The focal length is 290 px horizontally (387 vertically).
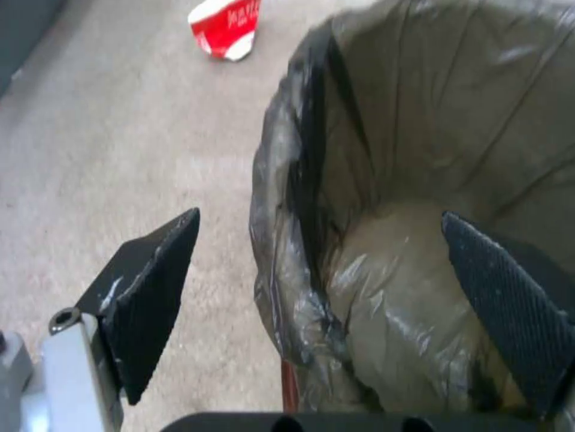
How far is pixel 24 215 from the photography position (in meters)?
0.415

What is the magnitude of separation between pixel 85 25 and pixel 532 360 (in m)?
0.803

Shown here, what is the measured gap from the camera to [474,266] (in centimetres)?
10.4

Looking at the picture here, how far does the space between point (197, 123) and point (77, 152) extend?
0.630 ft

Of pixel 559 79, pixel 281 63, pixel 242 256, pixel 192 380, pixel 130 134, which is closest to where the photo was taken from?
pixel 559 79

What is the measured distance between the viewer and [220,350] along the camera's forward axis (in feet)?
1.085

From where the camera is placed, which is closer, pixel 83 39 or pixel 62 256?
pixel 62 256

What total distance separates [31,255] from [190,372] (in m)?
0.261

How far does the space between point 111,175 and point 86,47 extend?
0.947 feet

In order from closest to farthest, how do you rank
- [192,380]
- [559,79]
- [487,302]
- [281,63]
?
[487,302] < [559,79] < [192,380] < [281,63]

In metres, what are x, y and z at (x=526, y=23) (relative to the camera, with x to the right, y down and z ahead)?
(0.160, -0.098, 0.196)

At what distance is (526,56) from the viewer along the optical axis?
20.3cm

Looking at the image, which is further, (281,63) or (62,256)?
(281,63)

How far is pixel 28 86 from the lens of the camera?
537mm

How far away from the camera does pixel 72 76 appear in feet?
1.796

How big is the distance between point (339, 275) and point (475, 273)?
0.245 meters

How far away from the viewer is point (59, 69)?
55.7cm

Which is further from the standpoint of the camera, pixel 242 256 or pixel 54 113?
pixel 54 113

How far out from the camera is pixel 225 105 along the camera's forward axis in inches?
19.88

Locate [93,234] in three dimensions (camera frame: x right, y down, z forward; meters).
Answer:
(-0.267, 0.017, 0.399)

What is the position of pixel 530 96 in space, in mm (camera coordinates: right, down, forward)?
(175, -66, 210)

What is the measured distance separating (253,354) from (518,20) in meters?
0.319

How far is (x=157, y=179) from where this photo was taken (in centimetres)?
43.8
